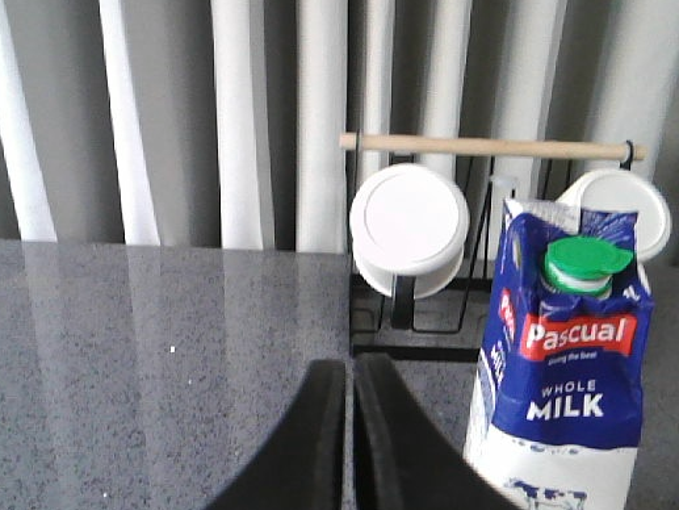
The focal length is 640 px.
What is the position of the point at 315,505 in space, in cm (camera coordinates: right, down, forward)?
(-0.2, 2.7, 7.1)

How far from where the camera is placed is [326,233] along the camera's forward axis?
28.22 inches

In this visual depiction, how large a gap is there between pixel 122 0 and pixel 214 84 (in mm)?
116

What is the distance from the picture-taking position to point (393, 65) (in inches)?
24.58

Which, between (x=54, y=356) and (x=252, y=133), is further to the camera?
(x=252, y=133)

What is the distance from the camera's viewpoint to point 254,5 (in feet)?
2.004

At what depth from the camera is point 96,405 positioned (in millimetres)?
486

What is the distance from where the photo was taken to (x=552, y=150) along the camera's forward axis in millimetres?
515

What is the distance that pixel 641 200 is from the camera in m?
0.457

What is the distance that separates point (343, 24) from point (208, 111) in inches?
7.06

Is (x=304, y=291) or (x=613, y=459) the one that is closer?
(x=613, y=459)

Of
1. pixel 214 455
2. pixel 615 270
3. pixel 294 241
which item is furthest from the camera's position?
pixel 294 241

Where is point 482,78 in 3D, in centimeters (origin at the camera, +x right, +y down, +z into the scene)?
(14.2, -17.6, 63.1)

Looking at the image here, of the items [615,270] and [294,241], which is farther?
[294,241]

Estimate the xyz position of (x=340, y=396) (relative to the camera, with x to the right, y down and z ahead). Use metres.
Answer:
(0.000, 0.021, 0.098)

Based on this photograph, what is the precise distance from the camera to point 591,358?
0.934 ft

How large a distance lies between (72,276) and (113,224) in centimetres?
10.9

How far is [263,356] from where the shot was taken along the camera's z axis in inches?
21.37

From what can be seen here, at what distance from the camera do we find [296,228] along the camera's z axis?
0.738 meters

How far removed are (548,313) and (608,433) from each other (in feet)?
0.223

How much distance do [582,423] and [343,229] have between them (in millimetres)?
446

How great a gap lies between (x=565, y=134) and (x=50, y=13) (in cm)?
53.2

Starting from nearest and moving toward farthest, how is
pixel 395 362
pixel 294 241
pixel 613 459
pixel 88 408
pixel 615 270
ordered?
pixel 615 270
pixel 613 459
pixel 88 408
pixel 395 362
pixel 294 241
